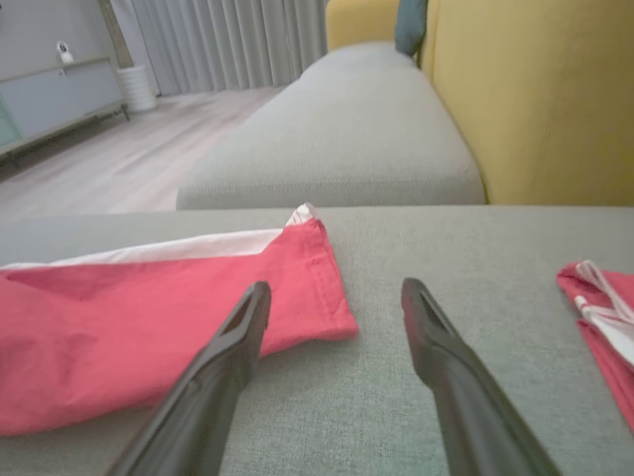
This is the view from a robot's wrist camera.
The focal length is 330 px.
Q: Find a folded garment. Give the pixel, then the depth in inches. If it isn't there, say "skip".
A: x=107, y=338, 8.4in
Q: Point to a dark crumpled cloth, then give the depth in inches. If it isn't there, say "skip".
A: skip
